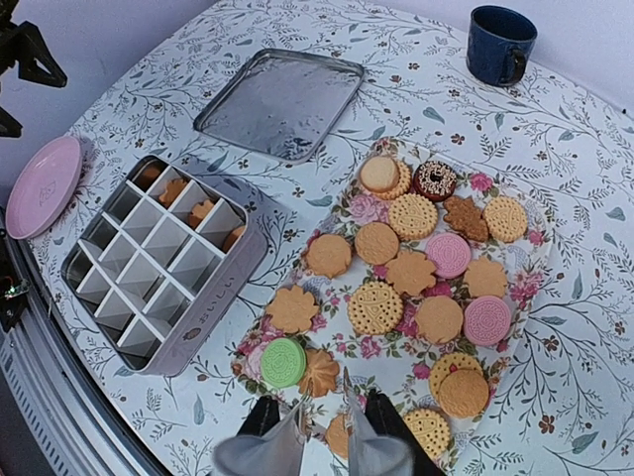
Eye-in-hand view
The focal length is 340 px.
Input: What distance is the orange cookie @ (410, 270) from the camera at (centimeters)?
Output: 28.7 cm, roughly.
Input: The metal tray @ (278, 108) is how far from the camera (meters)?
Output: Around 0.415 m.
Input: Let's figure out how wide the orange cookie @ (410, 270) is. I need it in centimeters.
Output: Approximately 4.1 cm.
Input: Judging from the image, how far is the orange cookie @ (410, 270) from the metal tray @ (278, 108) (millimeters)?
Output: About 267 mm.
